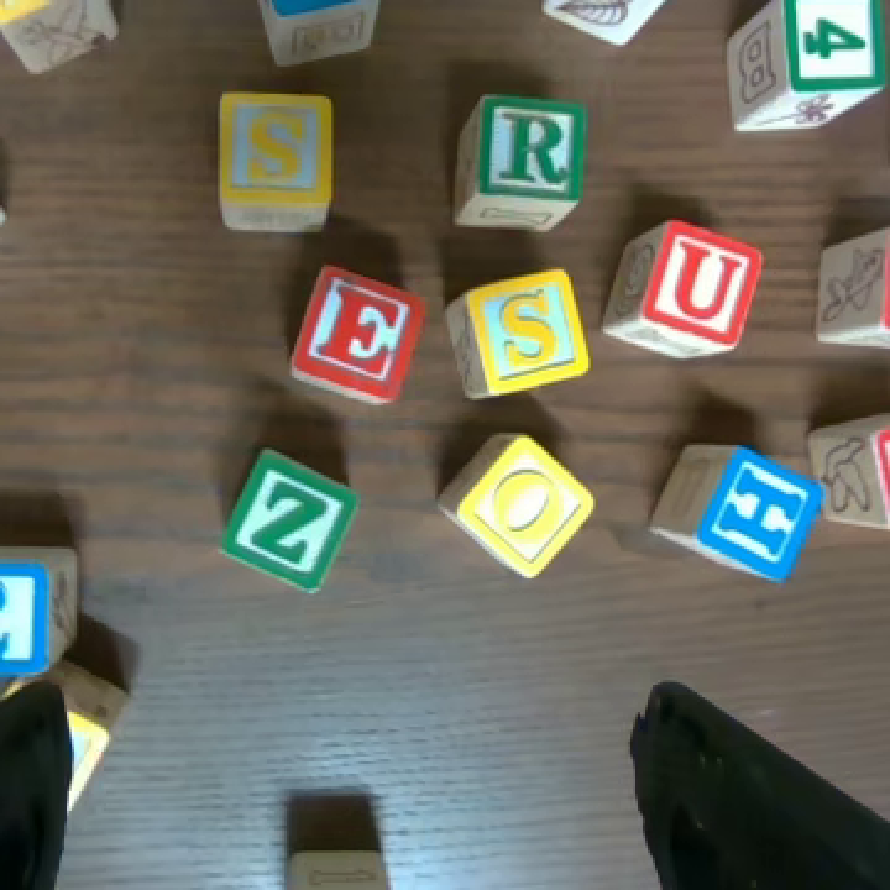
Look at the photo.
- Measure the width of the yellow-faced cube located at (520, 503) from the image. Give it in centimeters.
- 3.4 centimetres
